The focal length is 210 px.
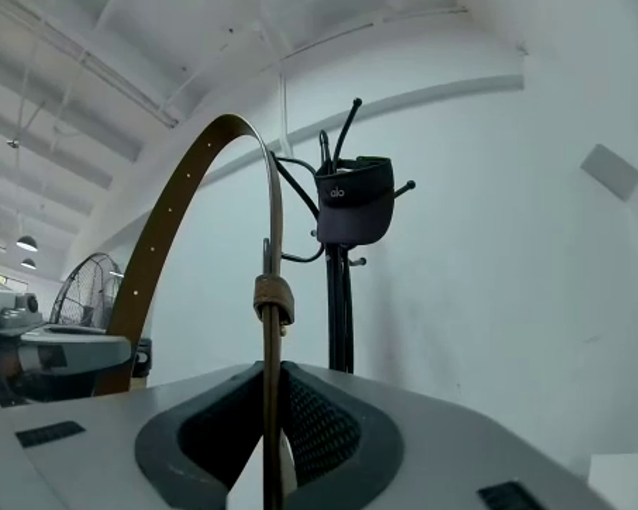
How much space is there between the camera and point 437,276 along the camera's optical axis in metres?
0.646

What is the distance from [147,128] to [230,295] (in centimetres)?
295.0

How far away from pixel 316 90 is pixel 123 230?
2405mm

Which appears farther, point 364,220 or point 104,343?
point 364,220

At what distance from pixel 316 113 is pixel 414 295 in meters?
0.986

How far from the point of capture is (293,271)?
0.829m

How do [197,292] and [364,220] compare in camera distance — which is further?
[197,292]

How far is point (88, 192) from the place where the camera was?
263.4 centimetres

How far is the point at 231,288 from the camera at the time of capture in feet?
3.006

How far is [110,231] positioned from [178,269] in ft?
6.592

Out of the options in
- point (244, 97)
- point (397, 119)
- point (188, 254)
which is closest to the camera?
point (397, 119)

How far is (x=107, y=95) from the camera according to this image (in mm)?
1383

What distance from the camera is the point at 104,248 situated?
2.145 metres

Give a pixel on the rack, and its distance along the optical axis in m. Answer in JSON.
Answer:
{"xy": [341, 303], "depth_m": 0.429}

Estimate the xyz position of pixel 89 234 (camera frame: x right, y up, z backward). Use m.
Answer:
(-4.270, 0.403, -2.579)

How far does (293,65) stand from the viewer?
130.2cm

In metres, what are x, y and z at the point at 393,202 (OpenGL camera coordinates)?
(0.133, 0.092, -0.371)

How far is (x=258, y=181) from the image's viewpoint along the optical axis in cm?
107.6
